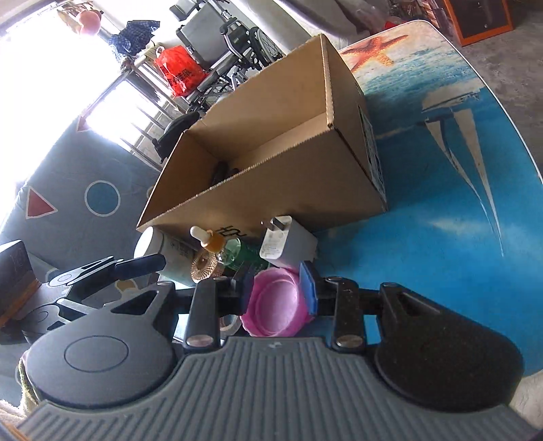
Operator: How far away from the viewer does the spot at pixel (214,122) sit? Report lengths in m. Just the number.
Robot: 0.433
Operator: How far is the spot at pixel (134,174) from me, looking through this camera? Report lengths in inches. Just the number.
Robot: 55.4
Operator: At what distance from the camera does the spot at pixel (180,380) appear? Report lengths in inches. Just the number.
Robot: 1.6
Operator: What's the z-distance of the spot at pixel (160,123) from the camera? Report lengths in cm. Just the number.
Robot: 168.9
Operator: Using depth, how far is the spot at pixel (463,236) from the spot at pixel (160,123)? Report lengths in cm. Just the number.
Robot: 194.1
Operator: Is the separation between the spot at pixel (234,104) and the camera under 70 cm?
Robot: Yes.
